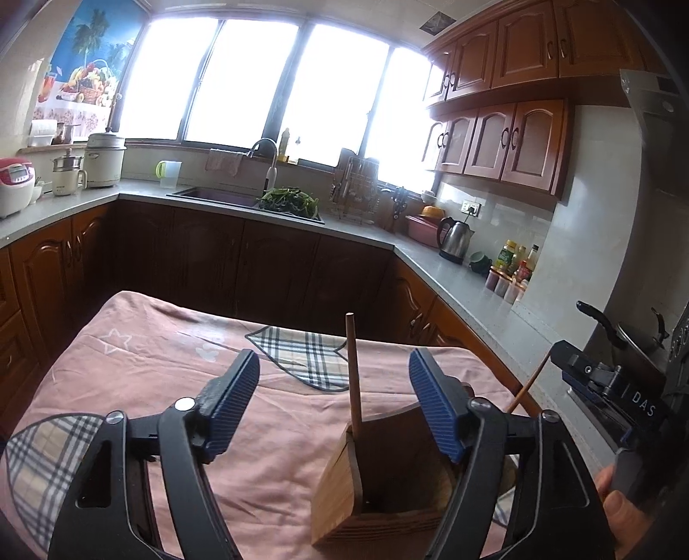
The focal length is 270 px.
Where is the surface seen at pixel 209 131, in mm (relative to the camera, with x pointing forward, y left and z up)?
(1541, 876, 1084)

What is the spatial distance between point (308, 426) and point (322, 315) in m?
1.072

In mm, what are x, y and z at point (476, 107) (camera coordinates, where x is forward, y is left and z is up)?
(1036, -779, 941)

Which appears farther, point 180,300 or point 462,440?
point 180,300

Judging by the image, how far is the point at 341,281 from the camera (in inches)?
51.41

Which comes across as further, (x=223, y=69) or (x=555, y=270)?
(x=223, y=69)

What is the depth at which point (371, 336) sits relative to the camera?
1293mm

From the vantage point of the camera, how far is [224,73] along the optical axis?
1370 millimetres

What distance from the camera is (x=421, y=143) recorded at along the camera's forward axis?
1637 millimetres

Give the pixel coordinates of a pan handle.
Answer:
(600, 318)

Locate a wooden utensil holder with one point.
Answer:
(379, 486)

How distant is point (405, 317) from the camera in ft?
3.432

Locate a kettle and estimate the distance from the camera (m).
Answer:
(454,239), 1.325 m

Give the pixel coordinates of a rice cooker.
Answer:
[13, 183]

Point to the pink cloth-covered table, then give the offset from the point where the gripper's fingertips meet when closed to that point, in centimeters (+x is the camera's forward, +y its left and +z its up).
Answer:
[150, 366], offset (16.6, 25.2, -8.3)

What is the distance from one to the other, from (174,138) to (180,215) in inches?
38.11

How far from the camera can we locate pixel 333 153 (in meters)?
1.732

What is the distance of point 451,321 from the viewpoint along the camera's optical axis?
2.511ft

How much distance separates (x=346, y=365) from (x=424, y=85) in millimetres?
1906

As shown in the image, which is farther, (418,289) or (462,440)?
(418,289)

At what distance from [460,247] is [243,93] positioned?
1.770 m

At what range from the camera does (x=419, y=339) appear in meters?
0.910
